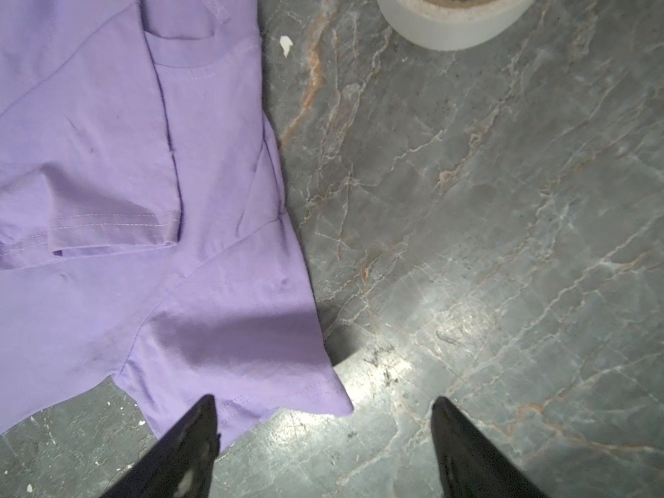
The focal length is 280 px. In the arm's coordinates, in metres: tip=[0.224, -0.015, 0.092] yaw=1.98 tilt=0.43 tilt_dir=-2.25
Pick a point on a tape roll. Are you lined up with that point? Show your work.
Tape roll: pixel (443, 25)
Where the gripper would land: (349, 322)
Error right in the image ≈ 0.047 m
Error up in the image ≈ 0.145 m
Image right, in the arm's axes = (cos(yaw), sin(yaw)) = (cos(1.98), sin(1.98)) = (-0.398, 0.917)
Image up, in the arm's axes = (-sin(yaw), cos(yaw)) = (-0.917, -0.398)
Move = error right × image right + error up × image up = 0.047 × (-0.398, 0.917) + 0.145 × (-0.917, -0.398) = (-0.152, -0.015) m
Goal = tip + move = (0.224, -0.015) + (-0.152, -0.015) = (0.072, -0.030) m
Distance to move = √((-0.152)² + (-0.015)²) = 0.153 m
Lined up (within 0.02 m)? 0.153 ≥ 0.02, so no
